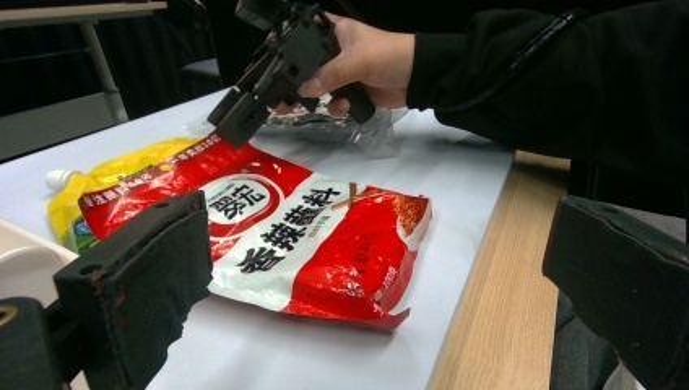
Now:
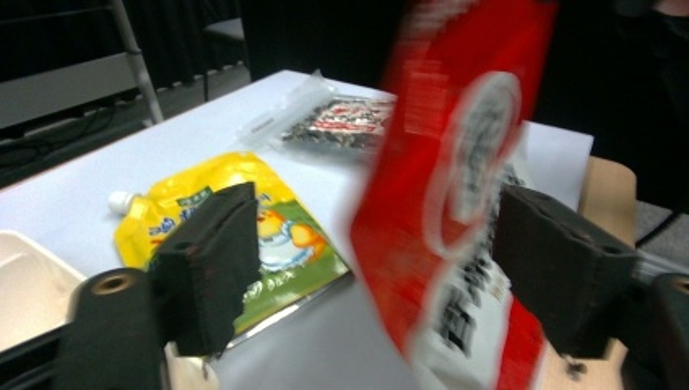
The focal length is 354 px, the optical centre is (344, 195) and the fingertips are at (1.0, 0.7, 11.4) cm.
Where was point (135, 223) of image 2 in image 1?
[71, 196]
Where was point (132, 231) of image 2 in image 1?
[66, 202]
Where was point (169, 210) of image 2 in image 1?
[108, 184]
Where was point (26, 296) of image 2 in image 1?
out of view
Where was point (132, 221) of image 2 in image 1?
[67, 194]
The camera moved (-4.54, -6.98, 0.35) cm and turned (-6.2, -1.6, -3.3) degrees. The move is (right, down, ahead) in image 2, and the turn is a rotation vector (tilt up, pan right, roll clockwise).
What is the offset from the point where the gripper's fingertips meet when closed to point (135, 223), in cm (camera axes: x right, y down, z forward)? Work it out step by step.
Same point in image 1: (71, 196)
Lens distortion: small
Corrected for the turn = (71, 196) rotated by (6.2, 1.6, 3.3) degrees = (86, 143)
Shift in y = 143 - 223 = -80 px
Pixels from centre = 143 - 195 = -52 px
Depth = (focal length * move down - pixels from centre * move ahead) / shift = (354 * (-6.98) - (-52) * 0.35) / (-80) = (-2470.92 - (-18.2)) / (-80) = -2452.72 / (-80) = 30.7 cm
Right of the camera = (x - centre x) * depth / focal length = (135 - 344) * 30.7 / 354 = -18.1 cm
Down from the camera = (y - centre y) * depth / focal length = (223 - 195) * 30.7 / 354 = 2.4 cm
Offset = (right, down, depth) - fingertips = (-18.1, 2.4, 30.7) - (1.0, 0.7, 11.4) = (-19.1, 1.7, 19.3) cm
Between the fingers? no
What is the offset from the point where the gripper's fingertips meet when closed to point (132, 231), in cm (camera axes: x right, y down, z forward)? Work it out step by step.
Same point in image 1: (66, 202)
Lens distortion: small
Corrected for the turn = (66, 202) rotated by (6.2, 1.6, 3.3) degrees = (81, 148)
Shift in y = 148 - 231 = -83 px
Pixels from centre = 148 - 195 = -47 px
Depth = (focal length * move down - pixels from centre * move ahead) / shift = (354 * (-6.98) - (-47) * 0.35) / (-83) = (-2470.92 - (-16.45)) / (-83) = -2454.47 / (-83) = 29.6 cm
Right of the camera ≈ -18.0 cm
Down from the camera ≈ 3.0 cm
Offset = (right, down, depth) - fingertips = (-18.0, 3.0, 29.6) - (1.0, 0.7, 11.4) = (-19.0, 2.3, 18.2) cm
Between the fingers? no
